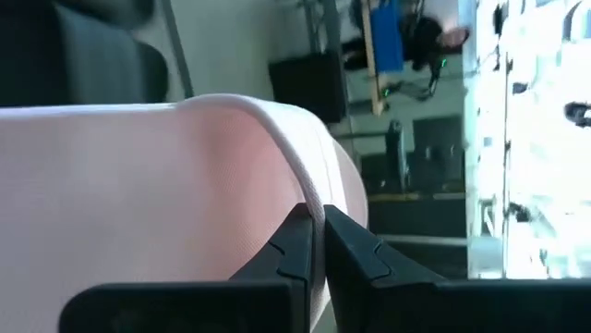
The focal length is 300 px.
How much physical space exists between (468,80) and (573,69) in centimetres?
82.4

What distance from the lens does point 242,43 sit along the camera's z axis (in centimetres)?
228.2

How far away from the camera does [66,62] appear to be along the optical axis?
0.651 feet

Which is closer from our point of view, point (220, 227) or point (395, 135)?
point (220, 227)

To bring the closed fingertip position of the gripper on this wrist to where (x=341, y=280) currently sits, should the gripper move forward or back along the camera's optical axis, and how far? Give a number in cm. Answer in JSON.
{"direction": "back", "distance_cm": 2.8}

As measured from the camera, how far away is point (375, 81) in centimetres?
261.3

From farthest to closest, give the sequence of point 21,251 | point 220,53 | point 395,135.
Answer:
1. point 395,135
2. point 220,53
3. point 21,251

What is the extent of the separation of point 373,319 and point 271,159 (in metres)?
0.091

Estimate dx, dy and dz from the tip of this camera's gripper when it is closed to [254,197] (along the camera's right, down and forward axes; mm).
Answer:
(-29, -3, 35)

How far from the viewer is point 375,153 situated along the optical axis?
11.416 ft

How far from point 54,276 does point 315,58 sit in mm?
2490

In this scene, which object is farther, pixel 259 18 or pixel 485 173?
pixel 485 173

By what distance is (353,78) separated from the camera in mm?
3014

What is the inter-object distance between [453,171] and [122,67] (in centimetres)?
302.7

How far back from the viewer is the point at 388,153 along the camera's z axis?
3.002 m

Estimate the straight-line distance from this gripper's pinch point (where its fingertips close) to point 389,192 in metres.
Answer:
3.052

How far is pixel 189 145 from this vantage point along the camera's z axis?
140 millimetres

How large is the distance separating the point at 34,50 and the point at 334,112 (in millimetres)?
2352

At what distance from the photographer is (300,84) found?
252.7 cm

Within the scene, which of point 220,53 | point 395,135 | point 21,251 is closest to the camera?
point 21,251

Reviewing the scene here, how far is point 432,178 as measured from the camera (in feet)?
9.406

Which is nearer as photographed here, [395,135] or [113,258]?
[113,258]

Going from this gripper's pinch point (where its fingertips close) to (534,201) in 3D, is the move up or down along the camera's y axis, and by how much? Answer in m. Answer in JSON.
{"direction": "down", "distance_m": 0.351}

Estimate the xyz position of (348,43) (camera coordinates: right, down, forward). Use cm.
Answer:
(52.9, -118.2, 291.4)

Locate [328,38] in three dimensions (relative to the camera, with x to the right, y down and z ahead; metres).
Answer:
(0.320, -1.181, 2.806)

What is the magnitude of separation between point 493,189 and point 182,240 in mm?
3776

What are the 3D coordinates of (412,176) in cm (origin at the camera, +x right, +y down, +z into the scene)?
(115.6, 10.6, 294.4)
